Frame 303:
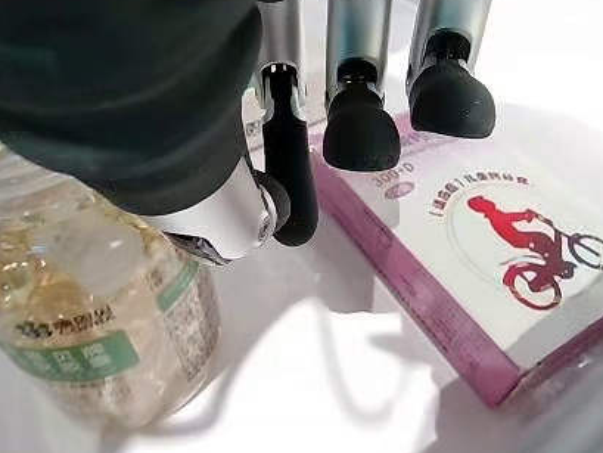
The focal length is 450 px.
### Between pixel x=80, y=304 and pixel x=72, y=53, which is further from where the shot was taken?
Pixel x=80, y=304

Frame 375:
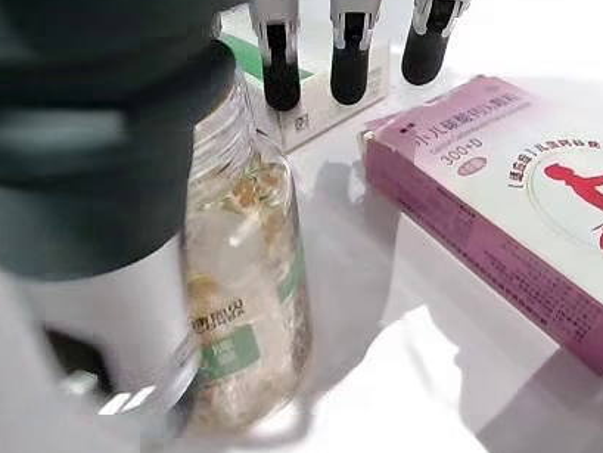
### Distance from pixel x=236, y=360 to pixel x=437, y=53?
4 in

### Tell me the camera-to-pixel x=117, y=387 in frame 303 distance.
5 in

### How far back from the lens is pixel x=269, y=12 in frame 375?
5 in

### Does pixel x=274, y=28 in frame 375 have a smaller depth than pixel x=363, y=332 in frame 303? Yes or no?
Yes

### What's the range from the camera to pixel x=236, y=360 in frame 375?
5 in

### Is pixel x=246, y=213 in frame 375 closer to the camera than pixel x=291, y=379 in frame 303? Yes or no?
Yes

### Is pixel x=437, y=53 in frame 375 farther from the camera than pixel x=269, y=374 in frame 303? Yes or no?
No

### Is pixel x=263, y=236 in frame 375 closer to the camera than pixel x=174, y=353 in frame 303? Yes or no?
Yes

